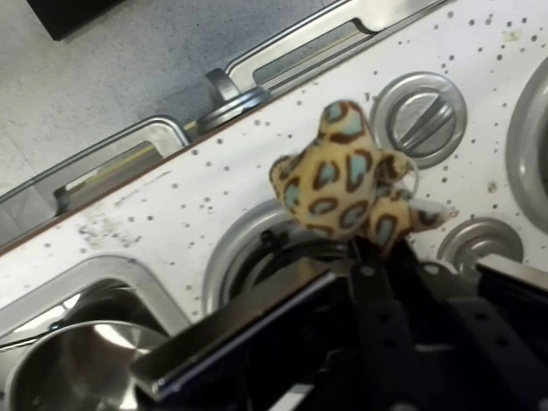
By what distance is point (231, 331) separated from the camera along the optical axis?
9.8 cm

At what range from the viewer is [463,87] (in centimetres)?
20.4

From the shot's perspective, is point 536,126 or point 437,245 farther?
point 437,245

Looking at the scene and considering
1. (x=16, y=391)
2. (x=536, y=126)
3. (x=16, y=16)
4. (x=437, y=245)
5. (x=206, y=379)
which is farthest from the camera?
(x=16, y=16)

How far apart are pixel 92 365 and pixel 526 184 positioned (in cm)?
30.5

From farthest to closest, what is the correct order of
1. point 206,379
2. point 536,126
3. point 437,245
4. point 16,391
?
point 16,391, point 437,245, point 536,126, point 206,379

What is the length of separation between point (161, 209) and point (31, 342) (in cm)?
12.6

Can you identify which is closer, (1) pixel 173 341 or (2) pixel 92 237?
(1) pixel 173 341

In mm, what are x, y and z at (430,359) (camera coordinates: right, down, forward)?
(34, 34, 89)

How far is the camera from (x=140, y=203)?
9.16 inches

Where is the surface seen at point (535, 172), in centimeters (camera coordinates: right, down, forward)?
(13.6, -1.7, 20.8)

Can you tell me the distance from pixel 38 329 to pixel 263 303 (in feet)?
0.70

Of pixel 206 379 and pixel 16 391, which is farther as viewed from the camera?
pixel 16 391

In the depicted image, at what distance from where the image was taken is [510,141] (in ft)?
0.69

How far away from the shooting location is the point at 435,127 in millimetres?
209

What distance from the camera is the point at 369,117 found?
8.38 inches

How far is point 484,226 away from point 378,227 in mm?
115

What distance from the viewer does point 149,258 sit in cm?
24.3

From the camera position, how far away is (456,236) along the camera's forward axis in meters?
0.23

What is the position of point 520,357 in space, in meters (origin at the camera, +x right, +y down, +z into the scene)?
(0.049, 0.030, 0.080)

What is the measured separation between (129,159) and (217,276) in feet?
0.53

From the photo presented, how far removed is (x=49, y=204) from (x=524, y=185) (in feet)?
1.19

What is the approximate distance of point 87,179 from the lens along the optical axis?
0.36m
